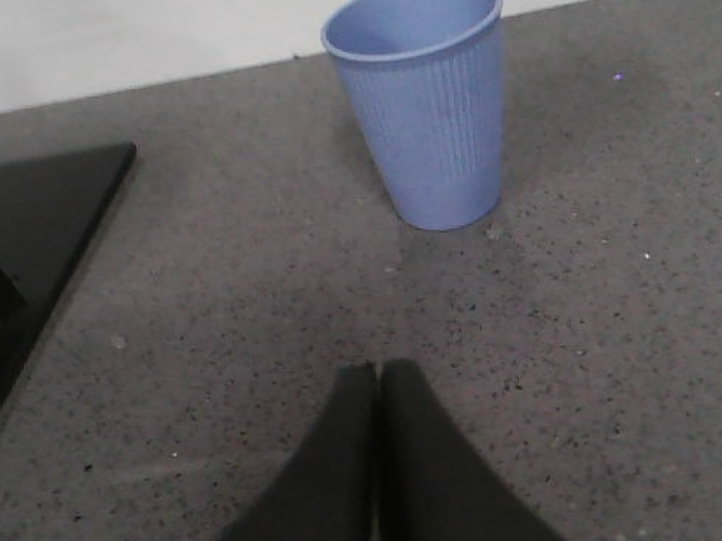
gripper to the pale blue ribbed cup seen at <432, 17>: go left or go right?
Right
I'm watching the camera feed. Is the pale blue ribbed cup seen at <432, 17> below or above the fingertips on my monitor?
Above
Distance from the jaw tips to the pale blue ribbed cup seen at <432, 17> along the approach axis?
10.2 inches
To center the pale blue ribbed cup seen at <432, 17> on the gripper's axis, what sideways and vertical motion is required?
Right 1.0 inches, up 1.6 inches
